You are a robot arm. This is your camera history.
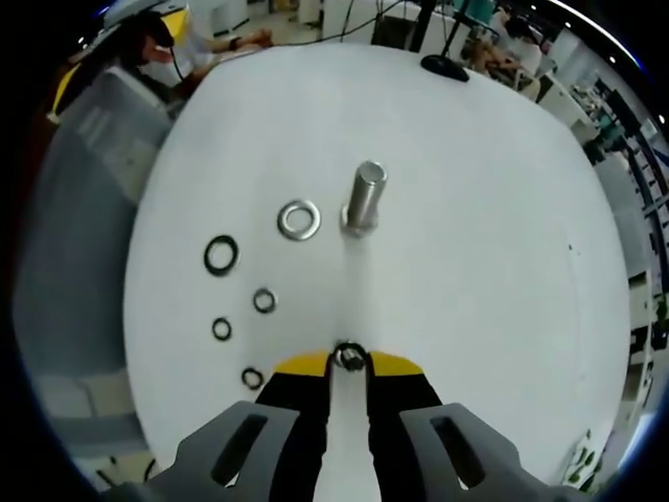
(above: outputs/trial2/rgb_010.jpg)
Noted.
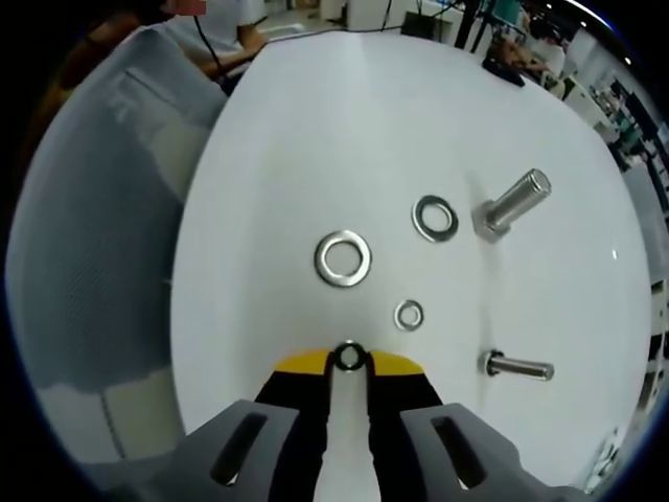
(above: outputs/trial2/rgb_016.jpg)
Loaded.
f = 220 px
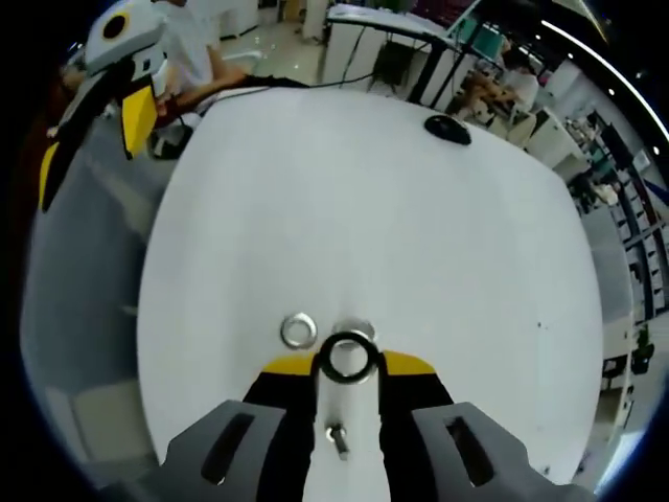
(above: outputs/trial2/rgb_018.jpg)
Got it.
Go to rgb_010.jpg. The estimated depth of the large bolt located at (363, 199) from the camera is 0.135 m.
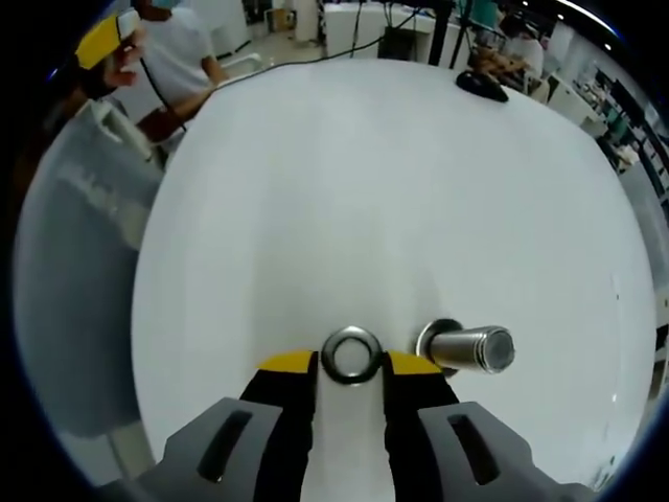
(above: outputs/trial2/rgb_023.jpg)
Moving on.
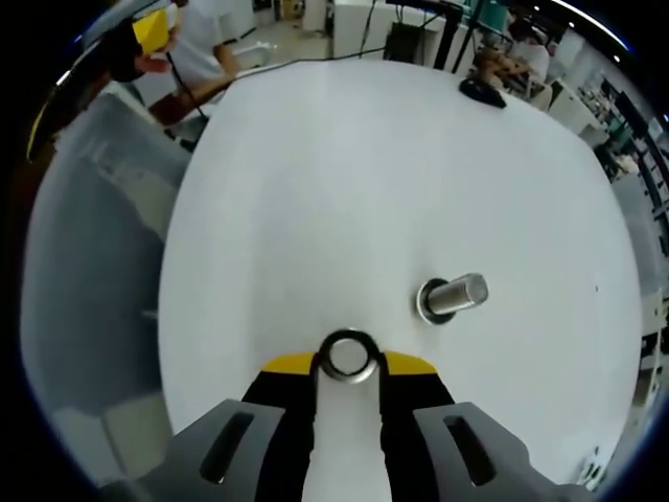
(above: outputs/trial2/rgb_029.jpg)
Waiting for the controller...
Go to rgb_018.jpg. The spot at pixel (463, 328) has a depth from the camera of 0.232 m.
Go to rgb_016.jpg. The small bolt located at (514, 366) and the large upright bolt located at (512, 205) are 0.096 m apart.
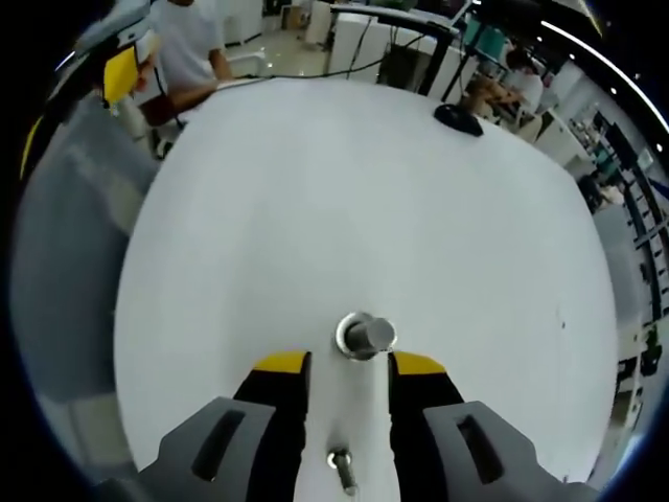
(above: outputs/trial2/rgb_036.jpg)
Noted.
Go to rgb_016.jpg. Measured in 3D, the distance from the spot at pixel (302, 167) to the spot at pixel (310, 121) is 0.056 m.
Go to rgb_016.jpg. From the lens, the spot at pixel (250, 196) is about 0.151 m away.
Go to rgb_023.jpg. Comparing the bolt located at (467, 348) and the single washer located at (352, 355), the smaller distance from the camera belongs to the bolt.
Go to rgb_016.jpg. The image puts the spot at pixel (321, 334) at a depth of 0.125 m.
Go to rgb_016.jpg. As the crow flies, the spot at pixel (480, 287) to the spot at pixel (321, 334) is 0.111 m.
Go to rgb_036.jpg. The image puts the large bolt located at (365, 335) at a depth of 0.109 m.
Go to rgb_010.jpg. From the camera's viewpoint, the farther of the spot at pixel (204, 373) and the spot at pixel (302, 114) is the spot at pixel (302, 114).
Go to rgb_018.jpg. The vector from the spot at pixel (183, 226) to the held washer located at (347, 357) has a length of 0.240 m.
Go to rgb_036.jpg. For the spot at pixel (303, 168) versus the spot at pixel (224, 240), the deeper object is the spot at pixel (303, 168).
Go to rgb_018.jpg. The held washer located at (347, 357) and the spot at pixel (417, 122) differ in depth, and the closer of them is the held washer located at (347, 357).
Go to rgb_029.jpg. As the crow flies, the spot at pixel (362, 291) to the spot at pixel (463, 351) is 0.101 m.
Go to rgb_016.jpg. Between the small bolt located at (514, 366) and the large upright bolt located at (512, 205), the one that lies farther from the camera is the large upright bolt.
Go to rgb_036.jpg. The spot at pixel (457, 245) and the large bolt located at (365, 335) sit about 0.165 m from each other.
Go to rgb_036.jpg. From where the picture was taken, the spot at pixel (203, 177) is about 0.205 m away.
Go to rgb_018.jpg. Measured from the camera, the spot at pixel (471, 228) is 0.288 m away.
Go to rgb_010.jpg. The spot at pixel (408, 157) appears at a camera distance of 0.209 m.
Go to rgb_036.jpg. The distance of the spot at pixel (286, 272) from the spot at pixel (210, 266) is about 0.071 m.
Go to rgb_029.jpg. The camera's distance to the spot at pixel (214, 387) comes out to 0.138 m.
